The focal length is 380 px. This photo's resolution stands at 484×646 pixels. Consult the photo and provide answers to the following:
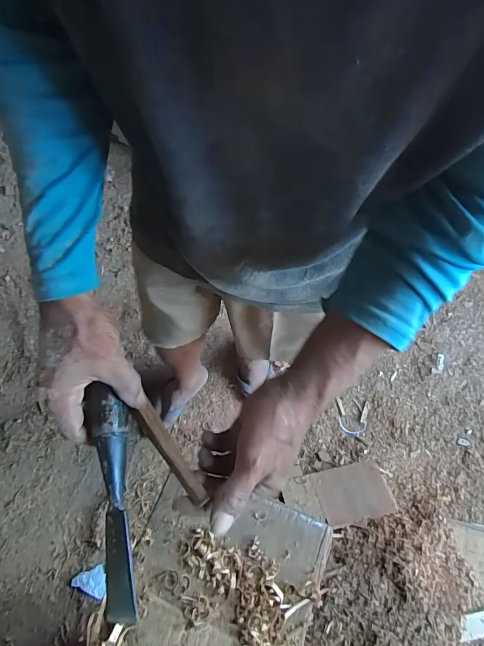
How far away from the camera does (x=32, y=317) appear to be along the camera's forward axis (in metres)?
1.269

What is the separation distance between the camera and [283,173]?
277 mm

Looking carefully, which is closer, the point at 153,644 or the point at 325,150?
the point at 325,150

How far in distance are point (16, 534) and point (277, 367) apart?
2.765 ft

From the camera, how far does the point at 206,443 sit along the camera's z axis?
362 mm

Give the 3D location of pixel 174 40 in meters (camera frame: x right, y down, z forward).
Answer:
(-0.036, -0.151, 0.206)

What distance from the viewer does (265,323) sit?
63.0 centimetres

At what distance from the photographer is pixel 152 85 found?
0.772ft

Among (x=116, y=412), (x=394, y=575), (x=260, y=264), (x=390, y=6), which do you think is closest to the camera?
(x=390, y=6)

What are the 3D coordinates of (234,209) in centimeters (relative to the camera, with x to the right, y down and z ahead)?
(-0.6, -10.0, 33.8)

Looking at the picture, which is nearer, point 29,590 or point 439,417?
point 29,590

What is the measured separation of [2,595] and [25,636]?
115 millimetres

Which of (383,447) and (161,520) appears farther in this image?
(383,447)

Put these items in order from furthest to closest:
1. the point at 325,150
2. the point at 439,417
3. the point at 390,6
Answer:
the point at 439,417, the point at 325,150, the point at 390,6

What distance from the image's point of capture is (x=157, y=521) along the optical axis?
44.1cm

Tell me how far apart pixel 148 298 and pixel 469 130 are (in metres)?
0.498

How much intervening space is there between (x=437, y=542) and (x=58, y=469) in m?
1.025

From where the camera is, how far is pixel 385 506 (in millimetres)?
1005

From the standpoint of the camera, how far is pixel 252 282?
469 mm

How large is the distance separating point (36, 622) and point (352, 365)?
1122 millimetres

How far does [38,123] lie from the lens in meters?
0.310

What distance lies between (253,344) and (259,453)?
403mm

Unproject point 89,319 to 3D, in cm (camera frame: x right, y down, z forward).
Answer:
(-13.4, -0.3, 33.4)
